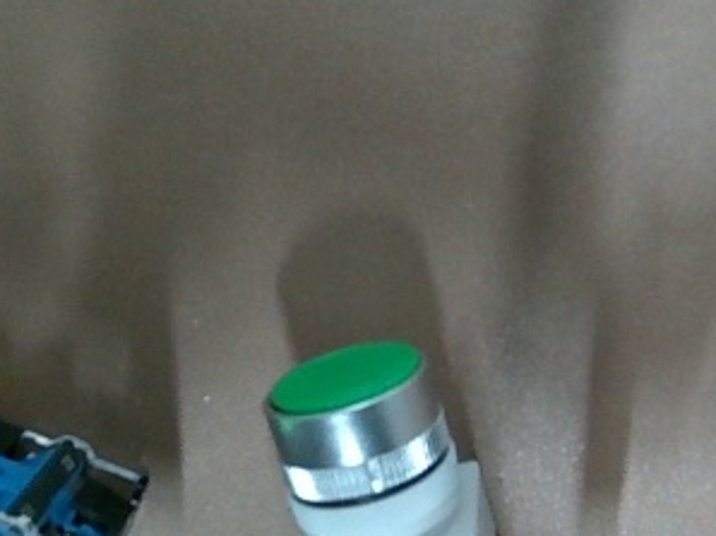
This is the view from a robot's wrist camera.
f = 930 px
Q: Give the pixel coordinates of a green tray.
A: I can't tell, because I don't see any green tray.
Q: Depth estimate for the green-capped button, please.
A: That's 0.138 m.
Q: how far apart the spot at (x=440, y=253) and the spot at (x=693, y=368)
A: I get 0.048 m.
